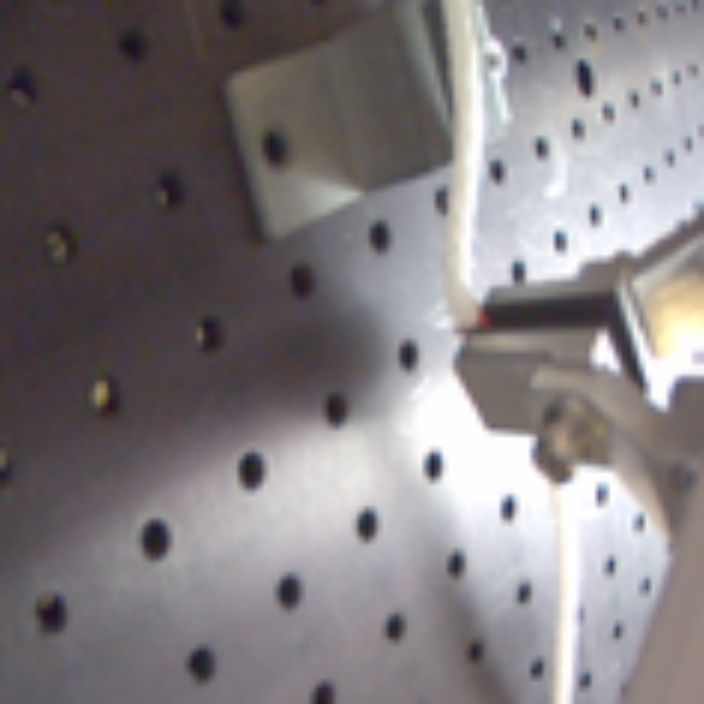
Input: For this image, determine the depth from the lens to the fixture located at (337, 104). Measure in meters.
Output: about 0.146 m
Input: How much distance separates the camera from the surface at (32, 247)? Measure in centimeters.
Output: about 10.9 cm
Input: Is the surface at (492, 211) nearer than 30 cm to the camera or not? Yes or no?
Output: yes
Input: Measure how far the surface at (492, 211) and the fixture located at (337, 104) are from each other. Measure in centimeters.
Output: about 5.9 cm
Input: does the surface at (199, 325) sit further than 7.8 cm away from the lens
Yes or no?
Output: yes
